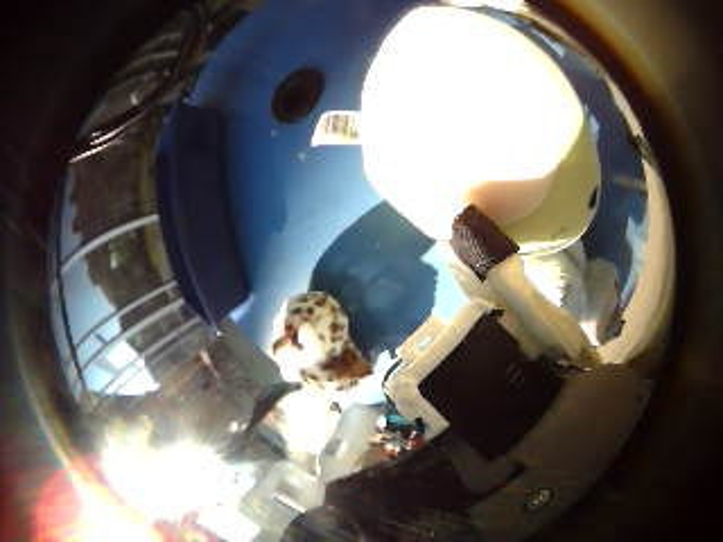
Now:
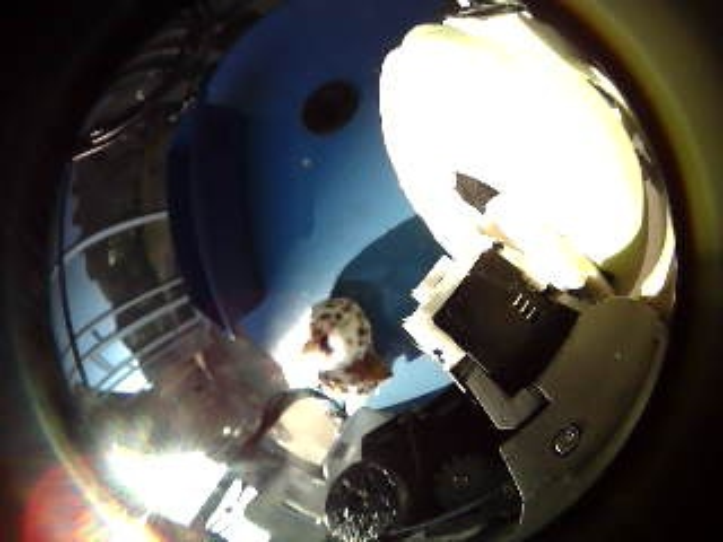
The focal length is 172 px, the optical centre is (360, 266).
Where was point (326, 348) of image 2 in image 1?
[297, 344]
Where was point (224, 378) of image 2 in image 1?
[230, 374]
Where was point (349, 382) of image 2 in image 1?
[326, 380]
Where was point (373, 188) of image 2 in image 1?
[341, 174]
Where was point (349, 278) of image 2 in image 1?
[324, 270]
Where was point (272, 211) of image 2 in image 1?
[250, 206]
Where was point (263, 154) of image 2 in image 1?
[240, 150]
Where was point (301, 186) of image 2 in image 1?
[274, 178]
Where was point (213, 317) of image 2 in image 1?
[203, 316]
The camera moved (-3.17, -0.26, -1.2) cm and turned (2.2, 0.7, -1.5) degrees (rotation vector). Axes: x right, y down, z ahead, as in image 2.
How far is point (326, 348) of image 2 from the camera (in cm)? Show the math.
Match in image 1: (297, 344)
Lens distortion: small
Without the rotation = (297, 344) rotated by (-2.2, -0.7, 1.5) degrees = (291, 351)
Parallax in x = 291 - 326 = -35 px
Pixels from centre = 291 - 360 = -69 px
Depth = (focal length × move right - pixels from centre × move ahead) / parallax = (172 × (-3.17) - (-69) × (-1.2)) / (-35) = (-545.24 - 82.8) / (-35) = -628.04 / (-35) = 17.9 cm
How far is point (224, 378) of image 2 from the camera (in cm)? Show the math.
Match in image 1: (230, 374)
Lens distortion: too large to triangulate
Estimated depth ≈ 336.9 cm
